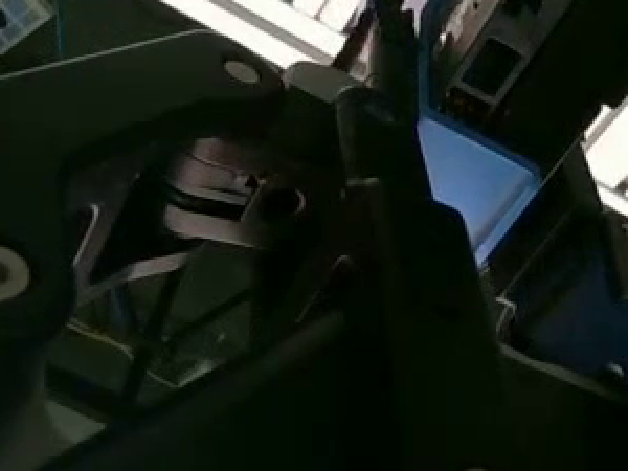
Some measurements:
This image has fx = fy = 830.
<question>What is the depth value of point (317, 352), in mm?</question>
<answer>82mm.</answer>
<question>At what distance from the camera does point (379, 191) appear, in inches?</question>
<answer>3.7in.</answer>
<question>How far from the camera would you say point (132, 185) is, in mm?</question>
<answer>102mm.</answer>
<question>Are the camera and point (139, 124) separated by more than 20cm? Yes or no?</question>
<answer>No.</answer>
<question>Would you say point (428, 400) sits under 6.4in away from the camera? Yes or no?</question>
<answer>Yes.</answer>
